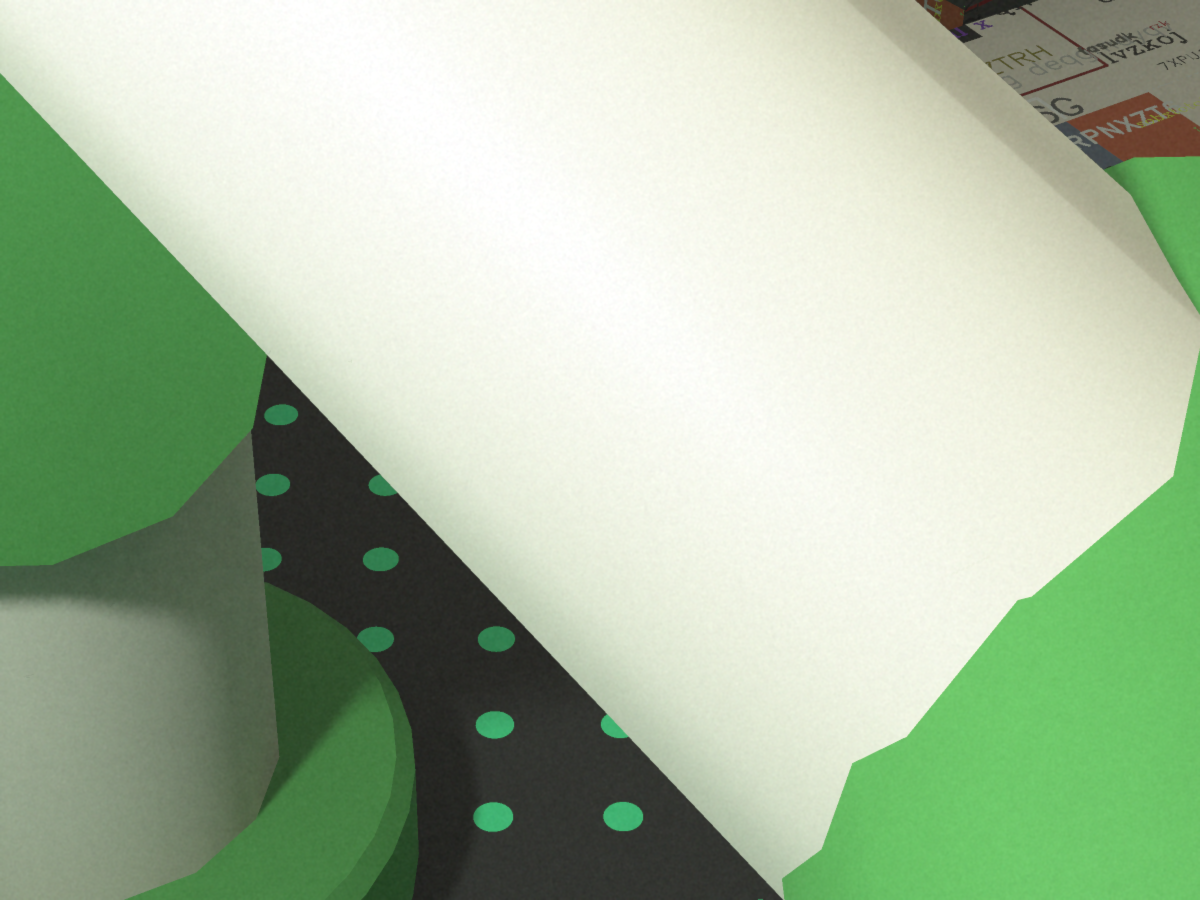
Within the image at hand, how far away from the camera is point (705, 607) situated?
273 millimetres

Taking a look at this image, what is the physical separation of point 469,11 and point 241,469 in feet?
0.816

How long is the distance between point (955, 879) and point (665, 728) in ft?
0.166

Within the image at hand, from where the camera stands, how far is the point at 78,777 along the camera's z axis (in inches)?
20.58

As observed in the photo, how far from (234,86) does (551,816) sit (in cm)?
34.7

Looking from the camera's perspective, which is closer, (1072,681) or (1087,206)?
(1072,681)

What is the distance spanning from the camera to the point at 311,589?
67.4 cm

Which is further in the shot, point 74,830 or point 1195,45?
point 1195,45

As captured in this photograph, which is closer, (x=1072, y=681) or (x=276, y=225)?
(x=1072, y=681)

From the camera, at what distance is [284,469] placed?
2.334 feet

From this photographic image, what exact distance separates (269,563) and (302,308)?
39.1cm

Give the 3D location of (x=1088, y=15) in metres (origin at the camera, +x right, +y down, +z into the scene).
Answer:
(0.162, -0.144, 0.884)

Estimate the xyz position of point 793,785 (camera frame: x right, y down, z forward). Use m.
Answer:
(0.020, 0.034, 0.273)

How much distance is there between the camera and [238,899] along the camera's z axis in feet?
1.797

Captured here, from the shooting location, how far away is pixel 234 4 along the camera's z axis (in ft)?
0.955

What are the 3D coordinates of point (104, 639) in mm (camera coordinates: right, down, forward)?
(-94, 36, 504)

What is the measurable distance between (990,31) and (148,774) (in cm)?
45.5

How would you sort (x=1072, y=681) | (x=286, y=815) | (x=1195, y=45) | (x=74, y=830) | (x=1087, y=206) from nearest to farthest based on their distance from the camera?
1. (x=1072, y=681)
2. (x=1087, y=206)
3. (x=74, y=830)
4. (x=286, y=815)
5. (x=1195, y=45)

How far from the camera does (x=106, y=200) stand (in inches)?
16.42

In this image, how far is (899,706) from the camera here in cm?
26.2

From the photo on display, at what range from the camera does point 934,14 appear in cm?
89.7

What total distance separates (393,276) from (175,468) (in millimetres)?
174

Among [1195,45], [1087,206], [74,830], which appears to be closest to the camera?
[1087,206]
